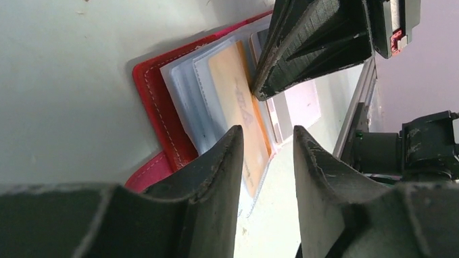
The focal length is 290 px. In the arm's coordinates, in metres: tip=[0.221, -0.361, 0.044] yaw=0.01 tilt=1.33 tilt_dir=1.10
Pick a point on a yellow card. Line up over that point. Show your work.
Yellow card: at (240, 107)
Where the gripper would land: (209, 132)
Error right in the image ≈ 0.014 m
Error up in the image ≈ 0.015 m
Image right, in the arm's axes = (cos(yaw), sin(yaw)) = (cos(0.01), sin(0.01)) = (1.000, 0.010)
Image up, in the arm's axes = (-sin(yaw), cos(yaw)) = (-0.010, 1.000)
Move = error right × image right + error up × image up = 0.014 × (1.000, 0.010) + 0.015 × (-0.010, 1.000) = (0.014, 0.015) m
Goal = tip + move = (0.221, -0.361) + (0.014, 0.015) = (0.235, -0.346) m
Distance to move = √(0.014² + 0.015²) = 0.021 m
Lined up to begin with (within 0.02 m)? 0.021 ≥ 0.02, so no
